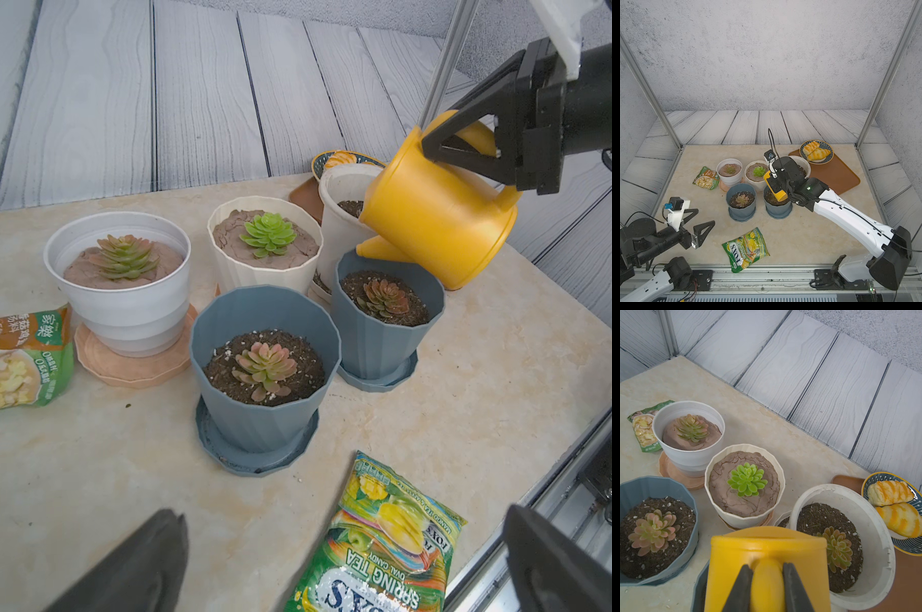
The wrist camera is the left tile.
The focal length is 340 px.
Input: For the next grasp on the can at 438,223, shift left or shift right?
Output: Right.
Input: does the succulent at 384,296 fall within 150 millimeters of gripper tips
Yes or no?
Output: No.
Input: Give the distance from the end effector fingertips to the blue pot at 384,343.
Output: About 29.8 centimeters.
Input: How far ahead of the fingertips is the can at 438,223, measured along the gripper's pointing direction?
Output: About 23.9 centimeters.
